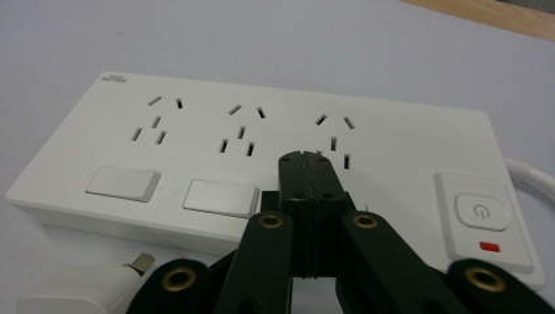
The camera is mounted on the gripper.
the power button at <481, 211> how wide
0.018 meters
